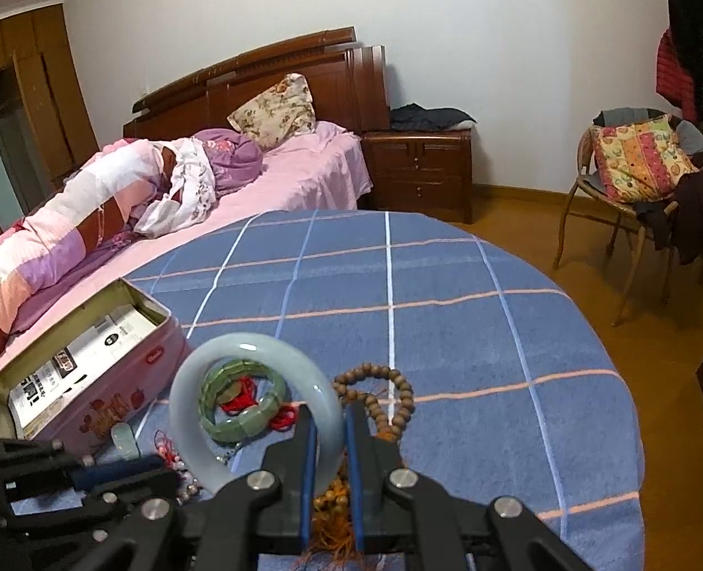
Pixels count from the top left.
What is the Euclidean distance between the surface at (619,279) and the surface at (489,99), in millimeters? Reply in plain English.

The surface at (619,279) and the surface at (489,99) sit about 1136 mm from each other.

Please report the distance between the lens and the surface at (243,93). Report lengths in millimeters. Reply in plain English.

The distance between the camera and the surface at (243,93) comes out to 1701 mm.

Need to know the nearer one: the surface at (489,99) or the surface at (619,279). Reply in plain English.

Of the two, the surface at (489,99) and the surface at (619,279), the one nearest the camera is the surface at (619,279).

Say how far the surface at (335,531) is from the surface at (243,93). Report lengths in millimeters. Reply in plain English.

The direct distance between the surface at (335,531) and the surface at (243,93) works out to 2094 mm.

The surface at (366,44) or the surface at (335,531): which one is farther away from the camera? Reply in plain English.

Out of the surface at (366,44) and the surface at (335,531), the one further from the camera is the surface at (366,44).

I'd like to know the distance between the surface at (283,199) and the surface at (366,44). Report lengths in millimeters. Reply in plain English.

In the real scene, the surface at (283,199) and the surface at (366,44) are separated by 1250 mm, point to point.

